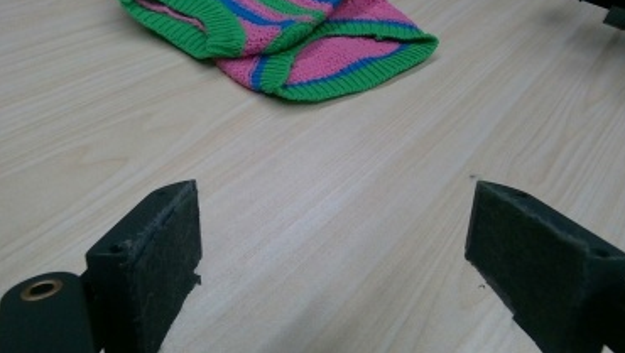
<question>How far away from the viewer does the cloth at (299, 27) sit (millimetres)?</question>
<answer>Roughly 251 mm.</answer>
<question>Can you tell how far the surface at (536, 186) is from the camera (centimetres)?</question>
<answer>Roughly 20.8 cm.</answer>
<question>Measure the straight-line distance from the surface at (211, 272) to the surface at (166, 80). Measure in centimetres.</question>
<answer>Roughly 14.0 cm.</answer>
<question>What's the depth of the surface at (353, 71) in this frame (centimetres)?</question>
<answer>Roughly 25.5 cm.</answer>
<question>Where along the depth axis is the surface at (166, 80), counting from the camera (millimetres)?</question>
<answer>Roughly 234 mm.</answer>
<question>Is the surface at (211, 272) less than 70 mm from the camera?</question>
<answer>No.</answer>
